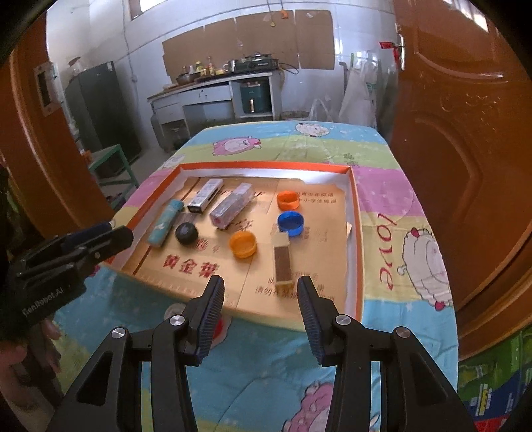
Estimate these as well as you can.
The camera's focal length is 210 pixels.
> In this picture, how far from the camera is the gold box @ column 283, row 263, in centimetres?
That's 19.4 cm.
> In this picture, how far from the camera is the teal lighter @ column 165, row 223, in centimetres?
That's 26.5 cm.
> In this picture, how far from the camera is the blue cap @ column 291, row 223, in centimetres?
That's 23.7 cm.
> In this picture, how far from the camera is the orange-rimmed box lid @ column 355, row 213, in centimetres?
That's 22.4 cm.
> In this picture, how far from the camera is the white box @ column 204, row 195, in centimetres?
That's 29.4 cm.
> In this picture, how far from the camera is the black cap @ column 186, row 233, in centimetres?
That's 24.6 cm.
